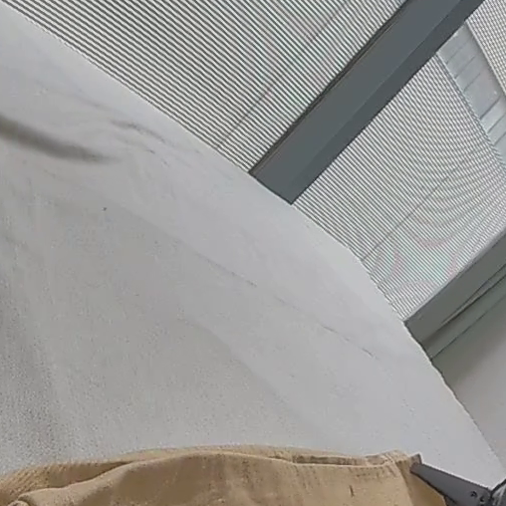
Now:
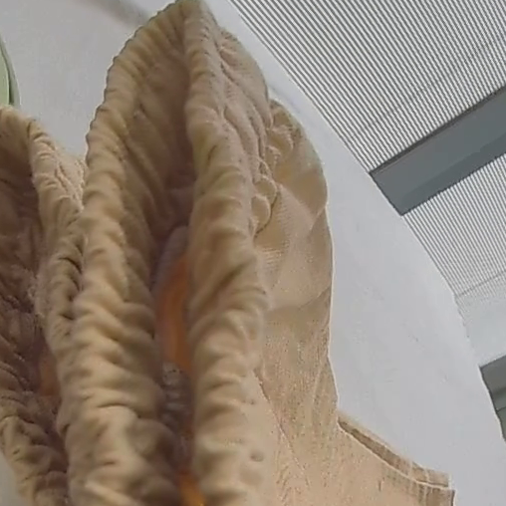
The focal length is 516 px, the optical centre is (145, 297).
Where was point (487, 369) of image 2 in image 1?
[413, 321]
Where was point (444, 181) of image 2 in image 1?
[329, 153]
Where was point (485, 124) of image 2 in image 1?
[352, 90]
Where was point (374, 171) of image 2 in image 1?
[255, 168]
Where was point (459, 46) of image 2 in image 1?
[308, 24]
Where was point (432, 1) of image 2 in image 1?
out of view
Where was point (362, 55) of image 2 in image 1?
[217, 58]
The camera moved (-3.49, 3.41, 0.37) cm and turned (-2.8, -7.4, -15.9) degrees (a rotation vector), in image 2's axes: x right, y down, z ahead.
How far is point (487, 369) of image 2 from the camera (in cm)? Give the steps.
In image 1: (413, 321)
Lens distortion: too large to triangulate
Estimated depth ~ 171.2 cm
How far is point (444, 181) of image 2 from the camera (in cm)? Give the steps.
In image 1: (329, 153)
Lens distortion: too large to triangulate
Estimated depth ~ 128.9 cm
